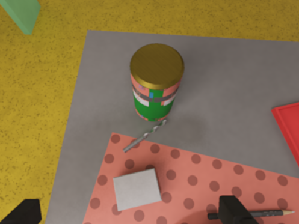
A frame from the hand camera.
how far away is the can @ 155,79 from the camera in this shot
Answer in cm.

Somewhere near 21.2 centimetres.

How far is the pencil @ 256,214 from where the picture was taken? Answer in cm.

Estimated at 26.4 centimetres.

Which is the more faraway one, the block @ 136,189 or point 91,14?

It would be point 91,14.

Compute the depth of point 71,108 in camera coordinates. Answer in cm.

Point 71,108 sits about 32.8 centimetres away.

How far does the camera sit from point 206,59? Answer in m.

Estimated at 0.373 metres.

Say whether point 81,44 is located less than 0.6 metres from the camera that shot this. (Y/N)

N

